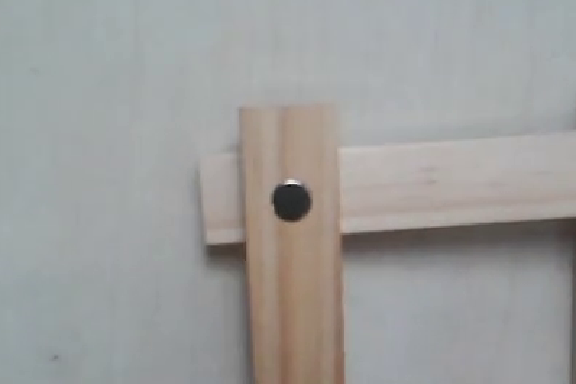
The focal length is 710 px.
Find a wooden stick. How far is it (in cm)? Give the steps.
Location: (287, 142)
Edge pixels: (253, 371), (341, 368)
Size in the image = sqrt((341 - 253)**2 + (371 - 368)**2) = 88 px
Real size ~ 1.6 cm
Distance = focal length * real size / size in the image = 710 * 1.6 / 88 = 12.9 cm
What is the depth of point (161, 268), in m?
0.144
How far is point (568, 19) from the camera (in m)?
0.154
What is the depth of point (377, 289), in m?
0.154
